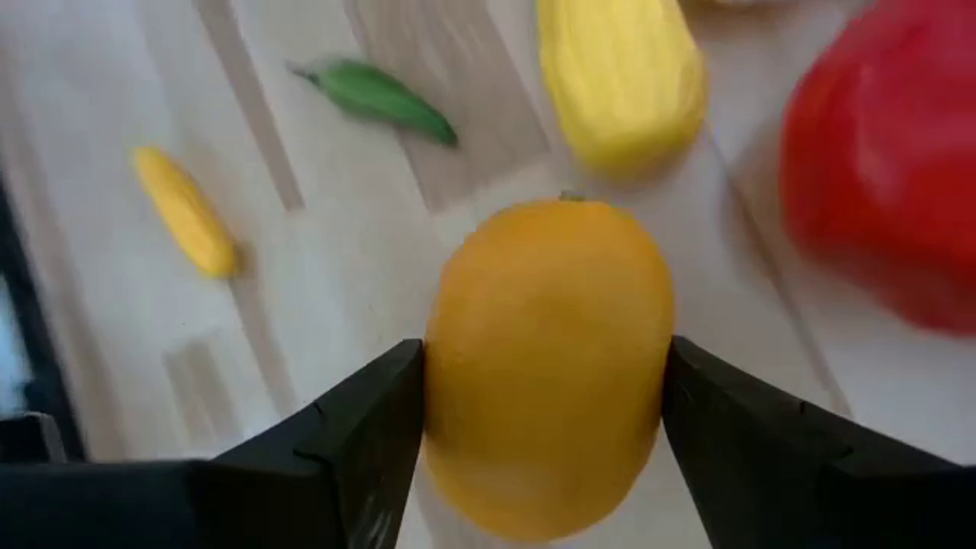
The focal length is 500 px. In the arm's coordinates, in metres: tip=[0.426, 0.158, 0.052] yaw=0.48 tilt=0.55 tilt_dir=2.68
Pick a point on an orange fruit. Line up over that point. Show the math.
Orange fruit: at (551, 359)
Going straight down, the gripper lands at: (543, 362)
Offset right in the picture ≈ 0.007 m
Offset up in the picture ≈ 0.002 m
Picture right, in the arm's axes = (cos(yaw), sin(yaw)) = (cos(0.48), sin(0.48)) = (0.887, 0.462)
Picture up, in the arm's axes = (-sin(yaw), cos(yaw)) = (-0.462, 0.887)
Move = offset right * picture right + offset up * picture up = 0.007 * (0.887, 0.462) + 0.002 * (-0.462, 0.887) = (0.005, 0.005) m
Goal = tip + move = (0.426, 0.158) + (0.005, 0.005) = (0.431, 0.163) m
Length of the move = sqrt(0.005^2 + 0.005^2) = 0.007 m
Lined up before moving (within 0.02 m)? 0.007 < 0.02, so yes
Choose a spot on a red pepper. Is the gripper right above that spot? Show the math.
Red pepper: at (883, 168)
Going straight down, the gripper lands at: (543, 362)
Offset right in the picture ≈ 0.064 m
Offset up in the picture ≈ 0.036 m
Picture right, in the arm's axes = (cos(yaw), sin(yaw)) = (cos(0.48), sin(0.48)) = (0.887, 0.462)
Picture up, in the arm's axes = (-sin(yaw), cos(yaw)) = (-0.462, 0.887)
Move = offset right * picture right + offset up * picture up = 0.064 * (0.887, 0.462) + 0.036 * (-0.462, 0.887) = (0.040, 0.061) m
Goal = tip + move = (0.426, 0.158) + (0.040, 0.061) = (0.466, 0.219) m
Length of the move = sqrt(0.040^2 + 0.061^2) = 0.073 m
Lined up (within 0.02 m)? 0.073 >= 0.02, so no
